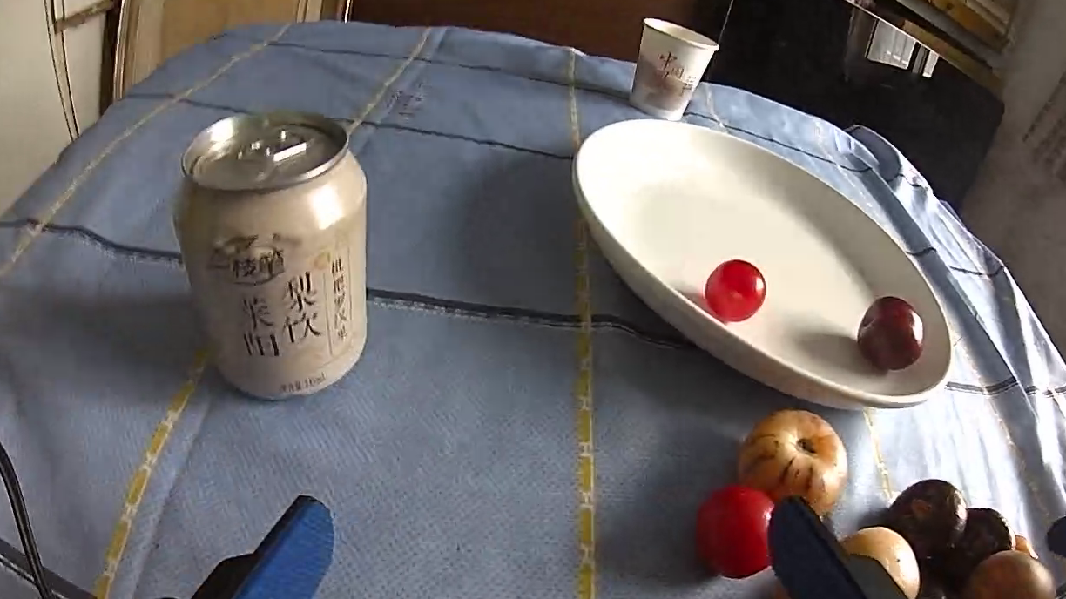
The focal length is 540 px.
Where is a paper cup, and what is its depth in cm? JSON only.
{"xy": [672, 68], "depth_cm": 42.0}
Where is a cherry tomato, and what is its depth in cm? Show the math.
Location: (736, 290)
Edges: (712, 272), (757, 310)
Size in the image = sqrt((757 - 712)^2 + (310 - 272)^2) = 59 px
Actual size: about 2.8 cm
Depth = focal length * actual size / size in the image = 540 * 2.8 / 59 = 25.6 cm
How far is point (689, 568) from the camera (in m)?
0.17
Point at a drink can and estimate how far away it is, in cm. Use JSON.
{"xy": [274, 264], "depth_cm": 13.5}
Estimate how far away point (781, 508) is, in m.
0.10
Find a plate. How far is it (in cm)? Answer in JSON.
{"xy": [644, 190], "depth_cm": 32.4}
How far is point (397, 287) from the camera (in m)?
0.23
